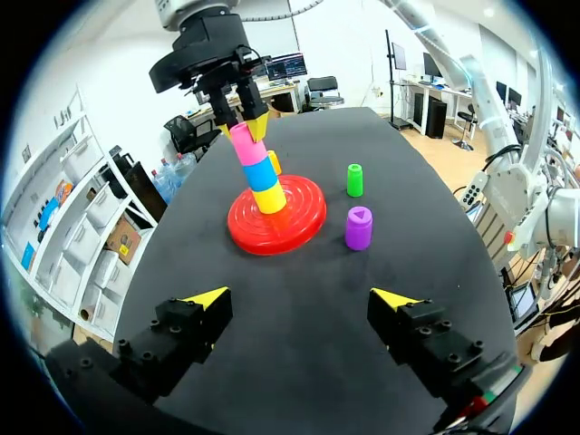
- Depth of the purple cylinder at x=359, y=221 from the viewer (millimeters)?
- 218 mm
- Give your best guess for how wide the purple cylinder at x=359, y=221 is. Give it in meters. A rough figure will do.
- 0.03 m
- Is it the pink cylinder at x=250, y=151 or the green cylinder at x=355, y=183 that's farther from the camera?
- the green cylinder
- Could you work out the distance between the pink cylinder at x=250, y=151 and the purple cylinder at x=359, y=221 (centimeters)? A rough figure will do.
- 16 cm
